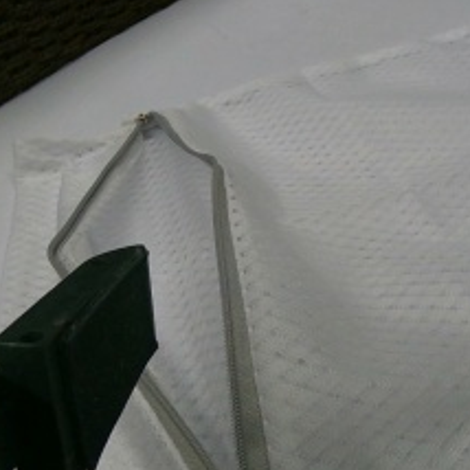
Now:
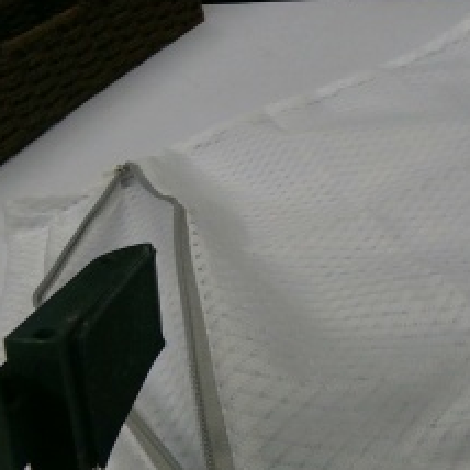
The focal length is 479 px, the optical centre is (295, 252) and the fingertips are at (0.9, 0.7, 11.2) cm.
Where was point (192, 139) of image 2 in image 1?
[221, 95]
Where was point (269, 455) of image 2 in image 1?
[308, 452]
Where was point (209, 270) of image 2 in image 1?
[250, 241]
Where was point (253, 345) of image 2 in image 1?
[295, 330]
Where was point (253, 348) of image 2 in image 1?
[295, 332]
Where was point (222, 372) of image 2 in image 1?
[261, 356]
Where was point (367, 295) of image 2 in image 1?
[412, 285]
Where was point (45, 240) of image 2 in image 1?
[57, 187]
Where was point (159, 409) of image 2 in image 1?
[177, 384]
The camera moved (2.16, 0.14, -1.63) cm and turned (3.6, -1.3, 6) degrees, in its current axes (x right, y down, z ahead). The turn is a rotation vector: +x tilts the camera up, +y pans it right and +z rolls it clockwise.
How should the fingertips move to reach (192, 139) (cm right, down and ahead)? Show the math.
Match in image 1: (221, 95)
Lens distortion: small
Without the rotation = (221, 95) rotated by (-3.6, 1.3, -6) degrees = (219, 136)
Parallax in x = 219 - 192 = 27 px
Pixels from centre = 219 - 295 = -76 px
Depth = (focal length × move right - pixels from centre × move ahead) / parallax = (479 × 2.16 - (-76) × (-1.63)) / 27 = (1034.64 - 123.88) / 27 = 910.76 / 27 = 33.7 cm
Right of the camera = (x - centre x) × depth / focal length = (192 - 295) × 33.7 / 479 = -7.2 cm
Down from the camera = (y - centre y) × depth / focal length = (139 - 252) × 33.7 / 479 = -8.0 cm
Offset = (right, down, depth) - fingertips = (-7.2, -8.0, 33.7) - (0.9, 0.7, 11.2) = (-8.1, -8.7, 22.5) cm
Between the fingers? no
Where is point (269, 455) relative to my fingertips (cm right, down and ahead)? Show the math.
Match in image 1: (308, 452)
Lens distortion: small
Without the rotation = (308, 452) rotated by (-3.6, 1.3, -6) degrees = (342, 485)
Parallax in x = 342 - 269 = 73 px
Pixels from centre = 342 - 295 = 47 px
Depth = (focal length × move right - pixels from centre × move ahead) / parallax = (479 × 2.16 - 47 × (-1.63)) / 73 = (1034.64 - (-76.61)) / 73 = 1111.25 / 73 = 15.2 cm
Right of the camera = (x - centre x) × depth / focal length = (269 - 295) × 15.2 / 479 = -0.8 cm
Down from the camera = (y - centre y) × depth / focal length = (455 - 252) × 15.2 / 479 = 6.4 cm
Offset = (right, down, depth) - fingertips = (-0.8, 6.4, 15.2) - (0.9, 0.7, 11.2) = (-1.7, 5.7, 4.0) cm
Between the fingers? no
